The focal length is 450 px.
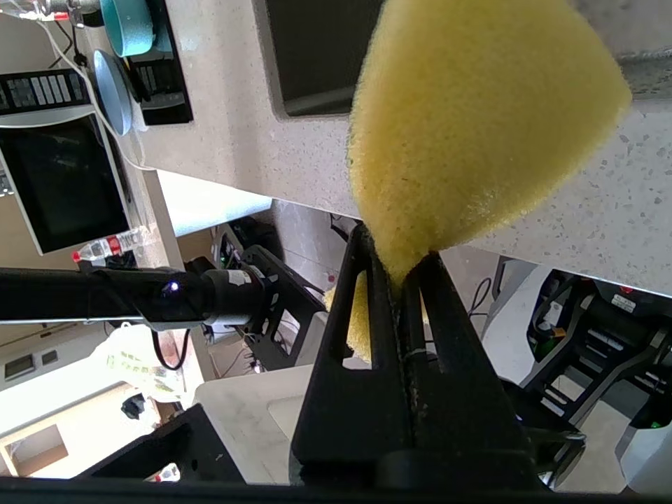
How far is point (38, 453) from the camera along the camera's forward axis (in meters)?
4.69

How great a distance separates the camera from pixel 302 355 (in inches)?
25.31

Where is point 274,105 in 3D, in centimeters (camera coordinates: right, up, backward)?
(-7.3, 17.5, -53.8)

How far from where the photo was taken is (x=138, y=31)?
735 mm

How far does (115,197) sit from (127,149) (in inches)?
9.06

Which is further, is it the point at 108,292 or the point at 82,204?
the point at 82,204

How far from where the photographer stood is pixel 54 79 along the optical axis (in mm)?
1217

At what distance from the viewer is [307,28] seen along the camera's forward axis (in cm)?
53.9

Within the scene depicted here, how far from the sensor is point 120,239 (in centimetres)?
153.1

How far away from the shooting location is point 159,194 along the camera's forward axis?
49.26 inches

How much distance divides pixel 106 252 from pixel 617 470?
64.31 inches

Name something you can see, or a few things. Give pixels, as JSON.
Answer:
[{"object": "sponge", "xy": [470, 120]}]

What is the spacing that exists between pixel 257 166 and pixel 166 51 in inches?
12.37

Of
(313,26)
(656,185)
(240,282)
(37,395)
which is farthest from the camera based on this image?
(37,395)

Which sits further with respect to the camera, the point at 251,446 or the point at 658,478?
the point at 658,478

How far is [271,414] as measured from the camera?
396mm

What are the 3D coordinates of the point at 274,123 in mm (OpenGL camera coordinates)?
(-74, 155, -545)

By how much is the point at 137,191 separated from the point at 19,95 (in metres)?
0.36
